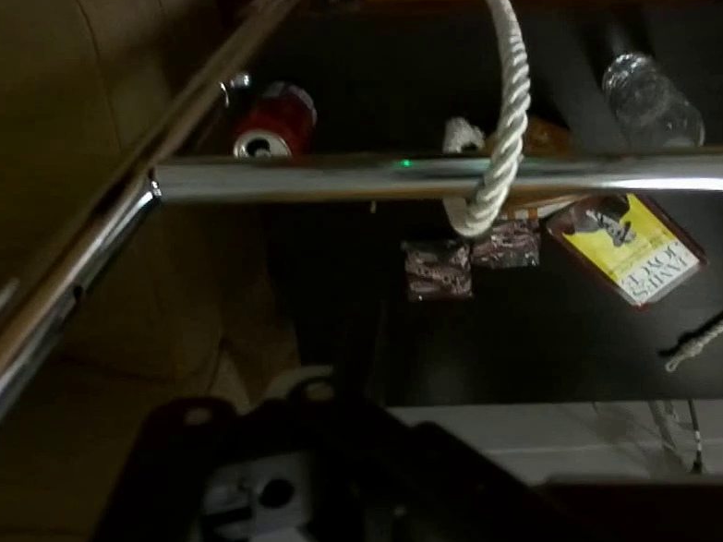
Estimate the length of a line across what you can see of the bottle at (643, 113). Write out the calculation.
Actual size ≈ 6.6 cm
Endpoints: (623, 131), (675, 86)
Size in pixels = √((675 − 623)² + (131 − 86)²) = 69 px
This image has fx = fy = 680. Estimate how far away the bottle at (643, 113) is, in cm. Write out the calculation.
Distance from the camera = focal length × actual size / size in pixels = 680 × 6.6 / 69 = 65.0 cm
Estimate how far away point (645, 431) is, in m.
1.430
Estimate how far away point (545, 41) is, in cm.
70.3
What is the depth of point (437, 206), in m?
0.790
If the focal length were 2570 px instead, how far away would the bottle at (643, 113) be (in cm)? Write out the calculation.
Distance from the camera = focal length × actual size / size in pixels = 2570 × 6.6 / 69 = 245.8 cm
